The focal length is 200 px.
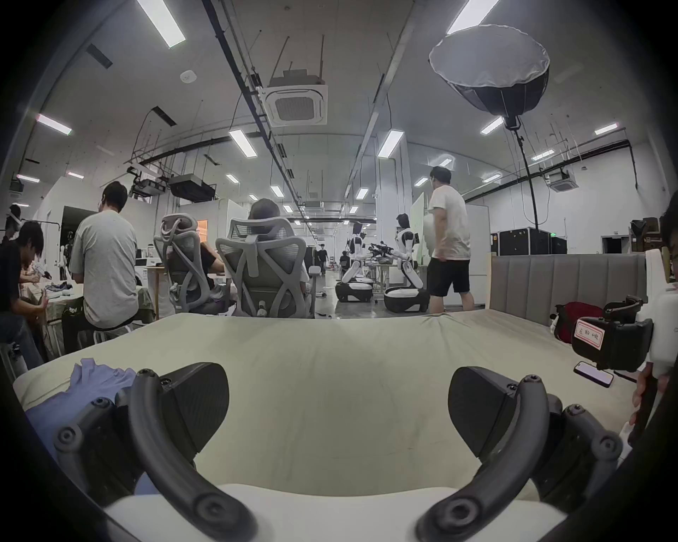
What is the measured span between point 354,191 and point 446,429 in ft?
25.355

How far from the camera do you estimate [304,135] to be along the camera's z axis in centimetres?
526.7

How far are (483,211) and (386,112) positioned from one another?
11.912 feet

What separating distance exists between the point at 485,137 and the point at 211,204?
9184 millimetres

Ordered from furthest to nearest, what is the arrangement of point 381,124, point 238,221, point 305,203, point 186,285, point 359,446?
1. point 305,203
2. point 381,124
3. point 186,285
4. point 238,221
5. point 359,446

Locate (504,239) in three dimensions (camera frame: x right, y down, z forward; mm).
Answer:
(3536, -694, 3327)

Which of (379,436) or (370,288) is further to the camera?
(370,288)

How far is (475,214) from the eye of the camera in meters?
2.849

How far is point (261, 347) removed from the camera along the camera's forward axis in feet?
2.123

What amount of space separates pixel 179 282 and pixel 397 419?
1611 mm

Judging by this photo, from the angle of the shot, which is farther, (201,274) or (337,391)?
(201,274)

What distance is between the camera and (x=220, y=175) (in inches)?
230.16

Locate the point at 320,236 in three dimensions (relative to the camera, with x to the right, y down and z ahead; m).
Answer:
(-0.707, -1.295, 7.289)

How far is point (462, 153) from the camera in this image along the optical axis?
553.3cm

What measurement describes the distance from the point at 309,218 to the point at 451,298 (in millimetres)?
5874

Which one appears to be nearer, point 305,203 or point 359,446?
point 359,446

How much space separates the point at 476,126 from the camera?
3925 millimetres

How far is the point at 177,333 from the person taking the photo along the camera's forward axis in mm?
656

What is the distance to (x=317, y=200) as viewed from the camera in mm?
7657

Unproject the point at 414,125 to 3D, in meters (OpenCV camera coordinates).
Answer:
(2.174, -4.277, 4.612)

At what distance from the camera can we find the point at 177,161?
4635 millimetres

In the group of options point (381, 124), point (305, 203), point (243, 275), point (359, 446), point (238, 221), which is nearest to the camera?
point (359, 446)

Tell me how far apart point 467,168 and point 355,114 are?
4.661 m
